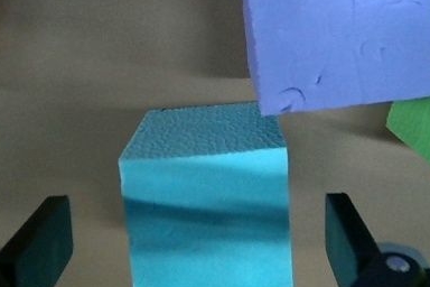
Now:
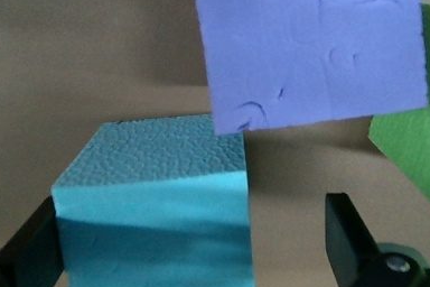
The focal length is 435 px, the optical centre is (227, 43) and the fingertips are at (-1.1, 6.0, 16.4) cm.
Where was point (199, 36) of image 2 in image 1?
[247, 31]
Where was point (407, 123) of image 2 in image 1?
[424, 110]
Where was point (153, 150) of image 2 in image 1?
[200, 132]
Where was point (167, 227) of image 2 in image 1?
[217, 195]
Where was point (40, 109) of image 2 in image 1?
[92, 97]
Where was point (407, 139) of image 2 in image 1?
[423, 125]
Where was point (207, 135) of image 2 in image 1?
[246, 120]
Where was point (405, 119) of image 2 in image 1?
[423, 106]
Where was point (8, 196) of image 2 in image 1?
[61, 175]
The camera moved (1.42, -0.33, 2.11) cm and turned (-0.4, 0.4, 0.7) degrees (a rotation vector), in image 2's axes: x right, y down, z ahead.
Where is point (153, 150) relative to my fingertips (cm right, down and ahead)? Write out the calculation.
Match in image 1: (200, 132)
Lens distortion: small
Corrected for the turn = (200, 132) rotated by (0.4, -0.4, -0.7) degrees = (198, 129)
Disparity in x = 198 - 153 = 45 px
Pixels from centre = 198 - 227 = -29 px
Depth = (focal length · move right - pixels from centre · move ahead) / disparity = (435 · 1.42 - (-29) · 2.11) / 45 = (617.7 - (-61.19)) / 45 = 678.89 / 45 = 15.1 cm
Right of the camera = (x - centre x) · depth / focal length = (153 - 227) · 15.1 / 435 = -2.6 cm
Down from the camera = (y - centre y) · depth / focal length = (150 - 43) · 15.1 / 435 = 3.7 cm
Offset = (right, down, depth) - fingertips = (-2.6, 3.7, 15.1) - (-1.1, 6.0, 16.4) = (-1.5, -2.3, -1.3) cm
Is that point where the fingertips would close? no
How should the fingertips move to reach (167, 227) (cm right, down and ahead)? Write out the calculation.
Match in image 1: (217, 195)
Lens distortion: small
Corrected for the turn = (217, 195) rotated by (0.4, -0.4, -0.7) degrees = (216, 192)
Disparity in x = 216 - 167 = 49 px
Pixels from centre = 216 - 227 = -11 px
Depth = (focal length · move right - pixels from centre · move ahead) / disparity = (435 · 1.42 - (-11) · 2.11) / 49 = (617.7 - (-23.21)) / 49 = 640.91 / 49 = 13.1 cm
Right of the camera = (x - centre x) · depth / focal length = (167 - 227) · 13.1 / 435 = -1.8 cm
Down from the camera = (y - centre y) · depth / focal length = (227 - 43) · 13.1 / 435 = 5.5 cm
Offset = (right, down, depth) - fingertips = (-1.8, 5.5, 13.1) - (-1.1, 6.0, 16.4) = (-0.7, -0.5, -3.3) cm
Is that point where the fingertips would close? maybe
